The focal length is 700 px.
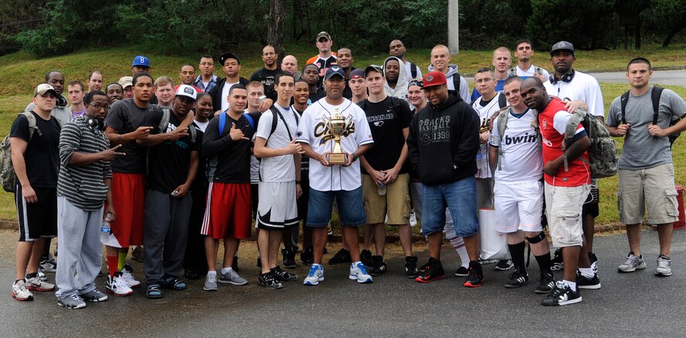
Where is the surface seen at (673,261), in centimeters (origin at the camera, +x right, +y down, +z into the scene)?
(379, 107, 809)

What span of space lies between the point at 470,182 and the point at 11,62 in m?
33.4

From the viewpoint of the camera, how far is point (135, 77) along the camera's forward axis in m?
7.72

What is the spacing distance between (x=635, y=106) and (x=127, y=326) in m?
5.85

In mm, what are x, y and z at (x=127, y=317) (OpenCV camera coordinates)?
(-2065, 1428, 6758)

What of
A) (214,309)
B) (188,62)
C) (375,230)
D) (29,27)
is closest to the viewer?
(214,309)

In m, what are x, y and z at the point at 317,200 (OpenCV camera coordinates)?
(-0.30, 0.36, 8.05)

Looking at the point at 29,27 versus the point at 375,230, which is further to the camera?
the point at 29,27

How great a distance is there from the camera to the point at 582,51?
3306 centimetres

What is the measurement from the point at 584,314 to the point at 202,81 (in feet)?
22.2

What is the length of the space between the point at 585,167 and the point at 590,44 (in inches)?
1154

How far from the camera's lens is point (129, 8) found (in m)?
32.5

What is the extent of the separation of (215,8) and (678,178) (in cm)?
2446

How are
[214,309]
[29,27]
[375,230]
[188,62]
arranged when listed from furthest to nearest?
1. [29,27]
2. [188,62]
3. [375,230]
4. [214,309]

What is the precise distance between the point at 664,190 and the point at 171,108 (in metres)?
5.57

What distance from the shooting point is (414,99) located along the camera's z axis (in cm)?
855

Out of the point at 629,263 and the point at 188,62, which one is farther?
the point at 188,62

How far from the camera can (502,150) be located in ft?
24.3

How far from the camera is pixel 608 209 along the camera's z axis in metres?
10.9

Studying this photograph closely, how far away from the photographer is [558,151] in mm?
6848

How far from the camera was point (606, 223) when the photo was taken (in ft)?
33.7

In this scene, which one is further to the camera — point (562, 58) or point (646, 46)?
point (646, 46)

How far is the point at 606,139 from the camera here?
6.90m
